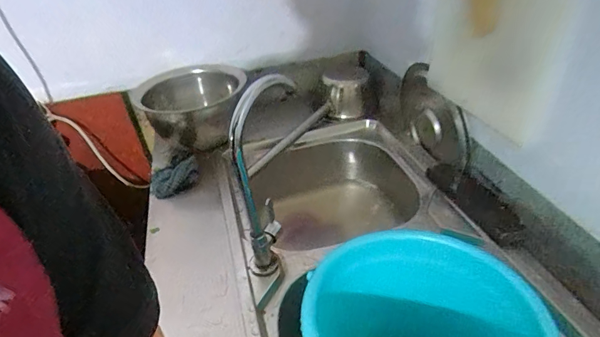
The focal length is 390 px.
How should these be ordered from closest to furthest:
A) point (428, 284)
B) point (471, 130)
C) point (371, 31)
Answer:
point (428, 284), point (471, 130), point (371, 31)

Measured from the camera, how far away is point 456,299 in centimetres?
58.2

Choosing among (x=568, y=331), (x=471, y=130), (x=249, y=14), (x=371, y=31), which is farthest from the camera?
(x=249, y=14)

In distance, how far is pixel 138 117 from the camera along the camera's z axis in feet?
3.553

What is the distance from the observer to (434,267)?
585 mm

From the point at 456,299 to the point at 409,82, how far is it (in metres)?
0.485

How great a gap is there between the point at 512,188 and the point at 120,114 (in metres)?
0.957

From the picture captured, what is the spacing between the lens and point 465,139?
0.740 metres

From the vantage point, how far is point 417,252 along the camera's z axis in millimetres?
584

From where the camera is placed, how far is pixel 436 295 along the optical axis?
0.599m

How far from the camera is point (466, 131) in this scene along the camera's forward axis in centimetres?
72.6

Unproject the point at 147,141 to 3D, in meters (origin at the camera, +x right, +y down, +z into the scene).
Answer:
(-0.435, -0.078, 1.105)

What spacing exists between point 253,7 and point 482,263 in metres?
1.034

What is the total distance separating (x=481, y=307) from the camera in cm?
55.8

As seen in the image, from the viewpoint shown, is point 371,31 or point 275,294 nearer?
point 275,294

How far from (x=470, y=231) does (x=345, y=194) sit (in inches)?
14.69

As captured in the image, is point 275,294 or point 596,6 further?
point 275,294

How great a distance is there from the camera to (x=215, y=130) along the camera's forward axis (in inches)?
36.05

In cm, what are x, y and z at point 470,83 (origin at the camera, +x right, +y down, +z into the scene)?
(34.0, -16.9, 77.2)

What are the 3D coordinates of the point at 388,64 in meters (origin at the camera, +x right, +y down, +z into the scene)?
(0.226, -0.266, 0.987)

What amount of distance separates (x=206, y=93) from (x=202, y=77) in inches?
1.60

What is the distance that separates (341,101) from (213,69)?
35.3 centimetres

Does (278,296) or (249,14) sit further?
(249,14)
